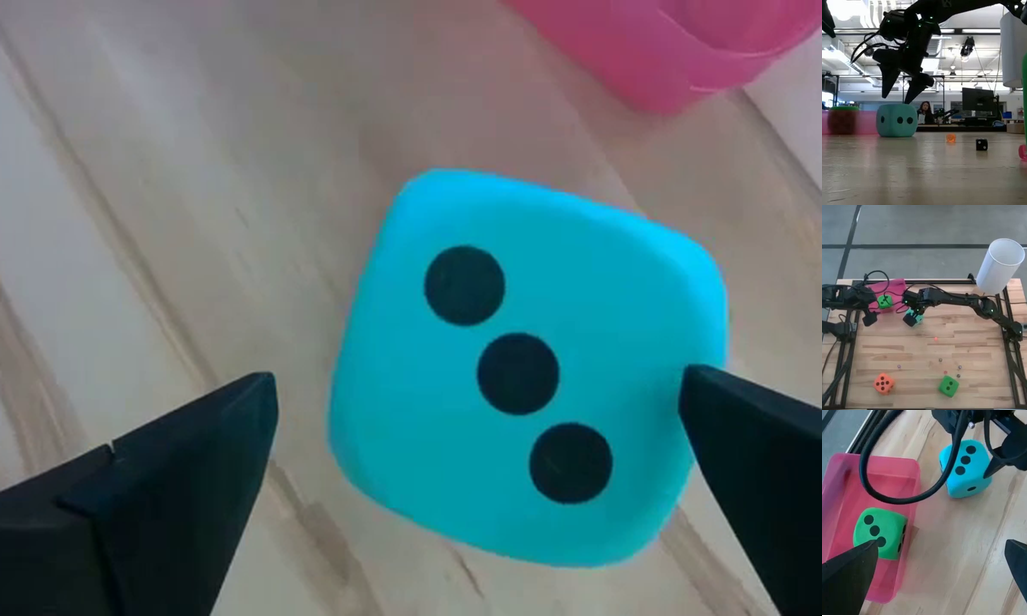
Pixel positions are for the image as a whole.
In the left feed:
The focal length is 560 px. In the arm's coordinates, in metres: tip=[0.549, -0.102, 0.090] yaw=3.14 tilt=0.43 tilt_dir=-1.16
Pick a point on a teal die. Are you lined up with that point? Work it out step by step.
Teal die: at (517, 387)
Going straight down, the gripper lands at: (494, 393)
Offset right in the image ~ 0.005 m
Offset up in the image ~ 0.001 m
Image right, in the arm's axes = (cos(yaw), sin(yaw)) = (cos(3.14), sin(3.14)) = (-1.000, 0.002)
Image up, in the arm's axes = (-sin(yaw), cos(yaw)) = (-0.002, -1.000)
Move = offset right * image right + offset up * image up = 0.005 * (-1.000, 0.002) + 0.001 * (-0.002, -1.000) = (-0.005, -0.001) m
New position = tip + move = (0.549, -0.102) + (-0.005, -0.001) = (0.544, -0.103) m
Length of the move = sqrt((-0.005)**2 + (-0.001)**2) = 0.005 m
Lined up (within 0.02 m)? 0.005 < 0.02, so yes
